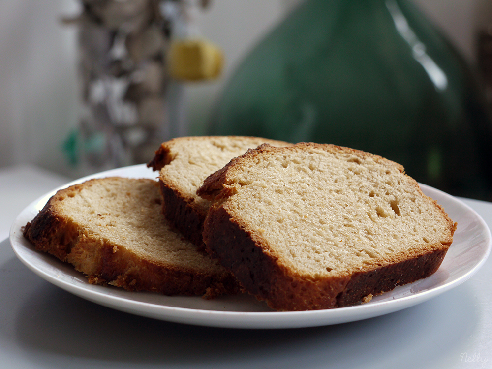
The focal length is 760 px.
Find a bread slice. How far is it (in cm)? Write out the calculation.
Position in the image: (322, 226)
Edge pixels: (208, 214), (452, 237)
Size in the image = sqrt((452 - 208)^2 + (237 - 214)^2) = 245 px
Physical size: about 10.3 cm
Depth = focal length * physical size / size in the image = 760 * 10.3 / 245 = 32.0 cm
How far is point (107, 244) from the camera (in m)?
0.324
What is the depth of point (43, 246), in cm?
33.2
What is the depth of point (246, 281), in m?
0.305
